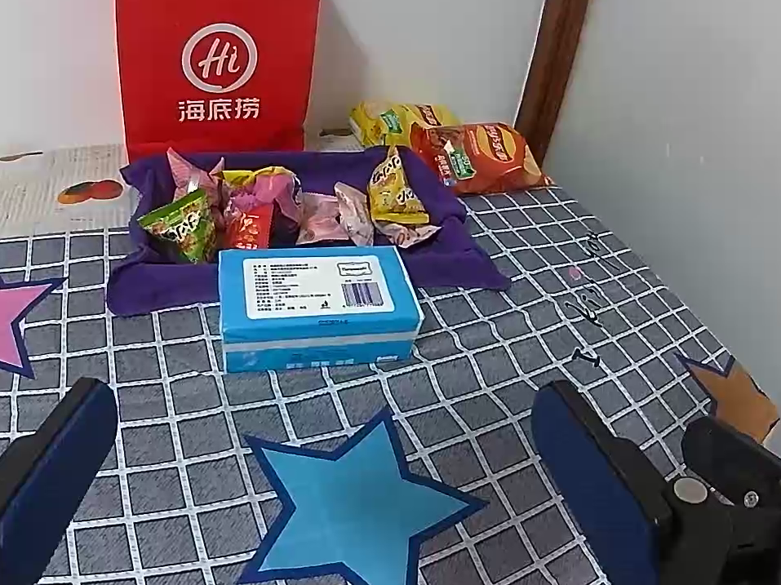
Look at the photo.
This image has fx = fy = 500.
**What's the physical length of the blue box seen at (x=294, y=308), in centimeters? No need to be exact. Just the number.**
15

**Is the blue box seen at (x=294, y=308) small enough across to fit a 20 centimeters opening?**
Yep.

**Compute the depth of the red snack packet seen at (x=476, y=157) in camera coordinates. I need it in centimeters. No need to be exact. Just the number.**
64

